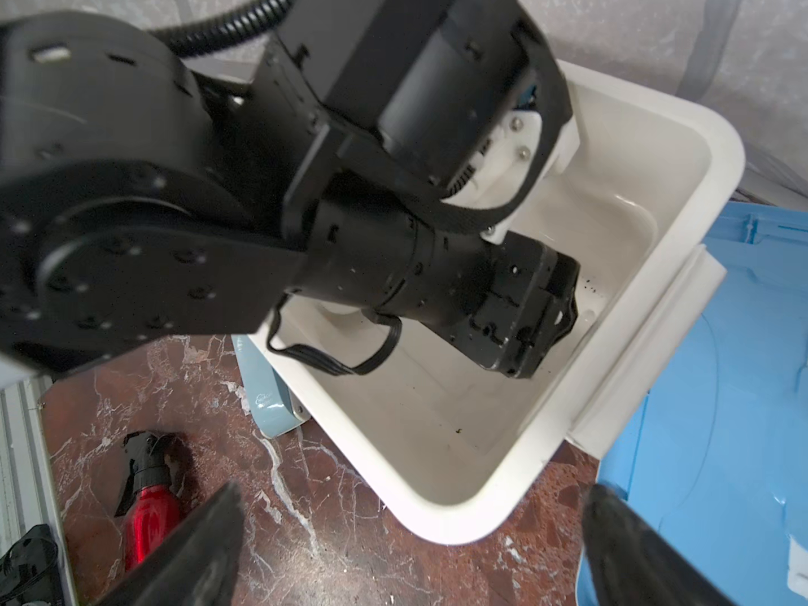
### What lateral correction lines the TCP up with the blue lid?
right 257 mm

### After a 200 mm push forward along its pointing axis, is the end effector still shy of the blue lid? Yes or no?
no

